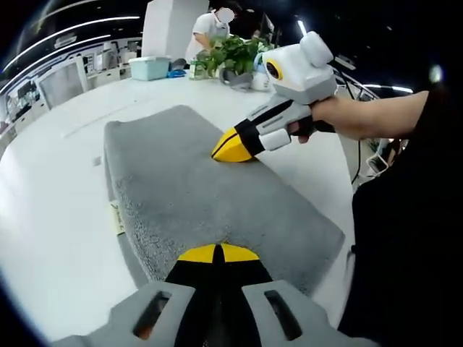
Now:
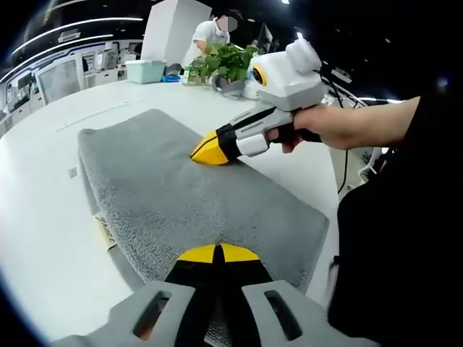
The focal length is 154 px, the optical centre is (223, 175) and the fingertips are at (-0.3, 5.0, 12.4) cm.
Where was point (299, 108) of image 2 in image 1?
[316, 100]
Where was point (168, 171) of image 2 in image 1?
[186, 169]
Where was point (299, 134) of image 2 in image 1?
[314, 125]
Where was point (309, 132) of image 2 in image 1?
[324, 123]
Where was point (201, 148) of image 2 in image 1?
[223, 145]
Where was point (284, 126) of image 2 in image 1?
[304, 119]
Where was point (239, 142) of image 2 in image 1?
[263, 138]
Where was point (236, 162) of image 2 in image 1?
[254, 159]
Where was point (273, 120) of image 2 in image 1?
[293, 114]
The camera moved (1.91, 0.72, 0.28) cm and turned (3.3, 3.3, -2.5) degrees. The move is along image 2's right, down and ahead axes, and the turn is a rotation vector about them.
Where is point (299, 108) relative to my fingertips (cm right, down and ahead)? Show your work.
Same point in image 1: (316, 100)
Lens distortion: too large to triangulate
Depth by eye ≈ 14.0 cm
Right of the camera ≈ 8.3 cm
Down from the camera ≈ -7.3 cm
Offset = (right, down, depth) - fingertips = (8.3, -7.3, 14.0) - (-0.3, 5.0, 12.4) = (8.6, -12.3, 1.6) cm
Would closing now pinch that exact spot? no
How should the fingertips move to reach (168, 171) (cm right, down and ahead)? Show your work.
Same point in image 1: (186, 169)
Lens distortion: too large to triangulate
Depth by eye ≈ 16.5 cm
Right of the camera ≈ -6.3 cm
Down from the camera ≈ -0.4 cm
Offset = (right, down, depth) - fingertips = (-6.3, -0.4, 16.5) - (-0.3, 5.0, 12.4) = (-6.0, -5.4, 4.1) cm
Would closing now pinch that exact spot? no
